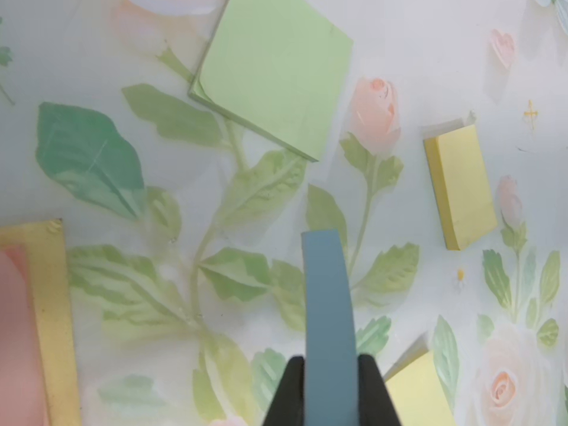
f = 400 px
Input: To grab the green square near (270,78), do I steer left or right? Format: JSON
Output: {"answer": "left"}
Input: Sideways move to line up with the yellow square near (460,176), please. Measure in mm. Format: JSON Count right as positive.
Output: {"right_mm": 91}
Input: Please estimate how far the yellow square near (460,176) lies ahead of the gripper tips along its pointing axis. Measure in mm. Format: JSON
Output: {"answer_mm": 191}
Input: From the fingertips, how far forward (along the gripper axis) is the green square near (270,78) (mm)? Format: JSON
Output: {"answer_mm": 148}
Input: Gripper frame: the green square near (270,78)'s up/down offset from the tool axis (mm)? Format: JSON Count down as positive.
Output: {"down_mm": -25}
